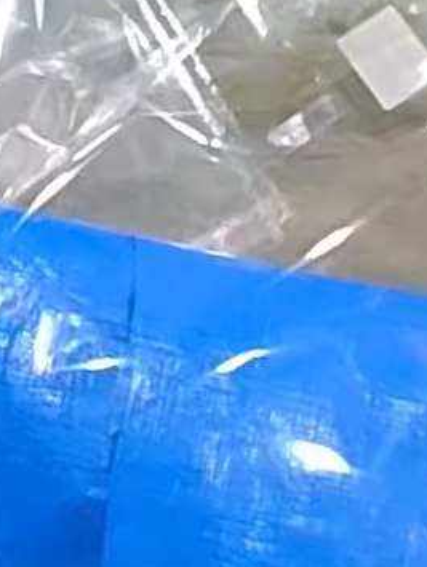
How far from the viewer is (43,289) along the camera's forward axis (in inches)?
14.35

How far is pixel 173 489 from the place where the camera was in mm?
346

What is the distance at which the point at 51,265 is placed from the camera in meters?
0.370

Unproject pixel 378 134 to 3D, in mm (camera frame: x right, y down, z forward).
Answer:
(72, -65, 471)

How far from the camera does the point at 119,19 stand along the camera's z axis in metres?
0.481

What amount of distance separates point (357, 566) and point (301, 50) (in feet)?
0.757

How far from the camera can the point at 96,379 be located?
354 millimetres

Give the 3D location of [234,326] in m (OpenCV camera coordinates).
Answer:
(0.007, 0.014, 0.379)

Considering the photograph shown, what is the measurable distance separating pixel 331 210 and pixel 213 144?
58mm

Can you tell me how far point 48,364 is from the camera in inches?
13.90

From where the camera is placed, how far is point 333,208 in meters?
0.464

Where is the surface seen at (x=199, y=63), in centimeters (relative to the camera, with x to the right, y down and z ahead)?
(-0.6, -9.8, 47.8)

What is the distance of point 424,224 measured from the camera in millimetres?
465

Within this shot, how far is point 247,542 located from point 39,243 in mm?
118

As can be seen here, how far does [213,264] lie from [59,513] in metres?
0.104

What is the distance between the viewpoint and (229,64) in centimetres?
48.0
